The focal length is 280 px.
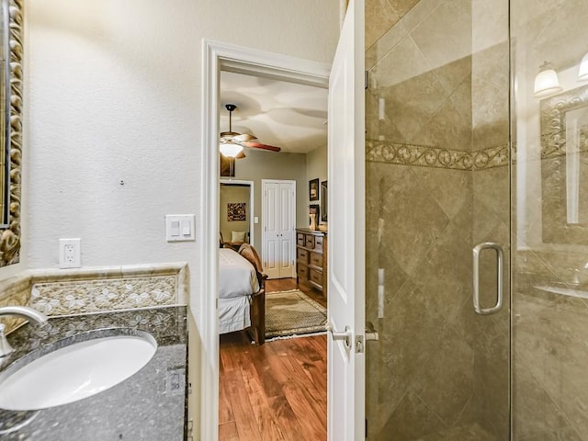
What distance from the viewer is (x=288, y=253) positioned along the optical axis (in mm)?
6227

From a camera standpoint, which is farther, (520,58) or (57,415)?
(520,58)

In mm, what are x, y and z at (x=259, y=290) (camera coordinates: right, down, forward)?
(-365, 744, 2992)

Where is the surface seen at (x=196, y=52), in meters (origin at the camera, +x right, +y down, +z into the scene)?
(-0.45, -0.77, 1.29)

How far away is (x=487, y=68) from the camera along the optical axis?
1.52 metres

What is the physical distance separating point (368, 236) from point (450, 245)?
1.66ft

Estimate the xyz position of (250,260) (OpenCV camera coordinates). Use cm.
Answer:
(-53, 49, 344)

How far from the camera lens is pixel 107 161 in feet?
3.88

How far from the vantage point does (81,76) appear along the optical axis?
1.15 meters

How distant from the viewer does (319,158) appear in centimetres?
565

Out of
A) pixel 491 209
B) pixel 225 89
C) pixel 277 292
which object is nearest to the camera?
pixel 491 209

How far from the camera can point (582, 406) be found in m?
1.20

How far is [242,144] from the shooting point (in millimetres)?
3740

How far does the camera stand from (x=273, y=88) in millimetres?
3123

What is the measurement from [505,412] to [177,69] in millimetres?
2372

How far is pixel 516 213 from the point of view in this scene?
4.65 ft

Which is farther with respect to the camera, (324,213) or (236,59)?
(324,213)

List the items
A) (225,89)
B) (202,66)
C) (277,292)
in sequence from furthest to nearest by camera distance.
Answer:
(277,292)
(225,89)
(202,66)

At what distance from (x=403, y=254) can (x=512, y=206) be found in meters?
0.59

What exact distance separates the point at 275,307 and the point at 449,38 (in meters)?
3.54

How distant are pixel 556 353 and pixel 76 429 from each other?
1.79 m

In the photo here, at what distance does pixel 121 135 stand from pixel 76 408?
1.01 meters

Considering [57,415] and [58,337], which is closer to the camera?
[57,415]
